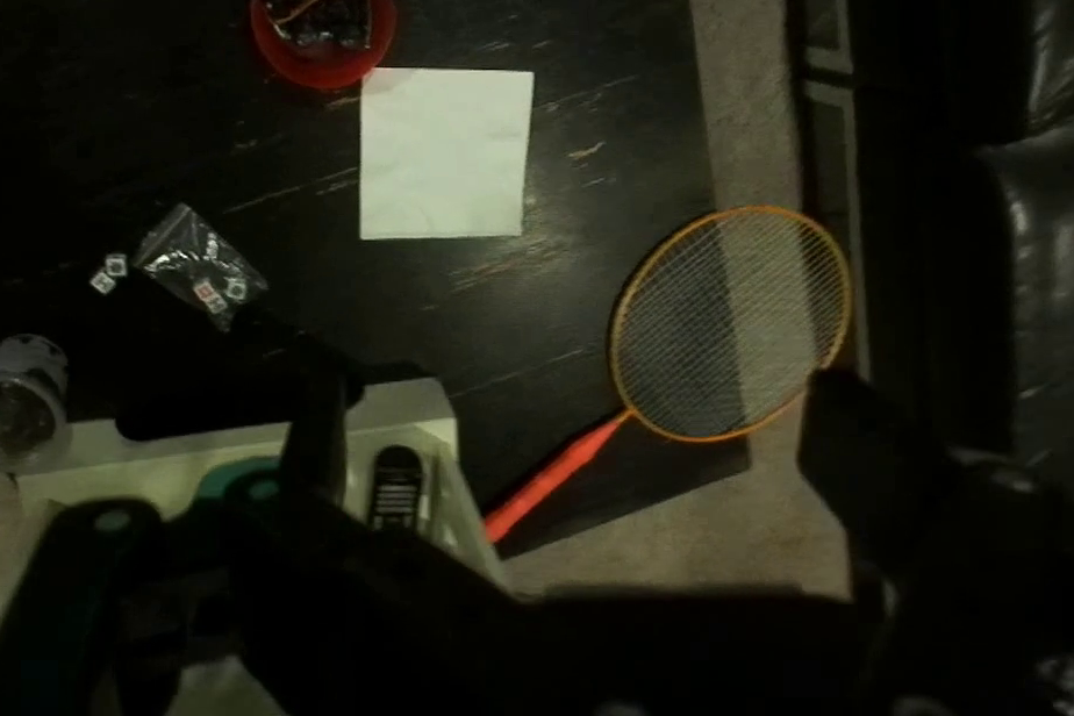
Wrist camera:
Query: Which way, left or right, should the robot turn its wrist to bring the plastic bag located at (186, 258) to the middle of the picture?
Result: left
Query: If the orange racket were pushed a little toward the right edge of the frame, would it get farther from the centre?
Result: yes
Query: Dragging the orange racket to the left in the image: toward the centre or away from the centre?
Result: toward the centre
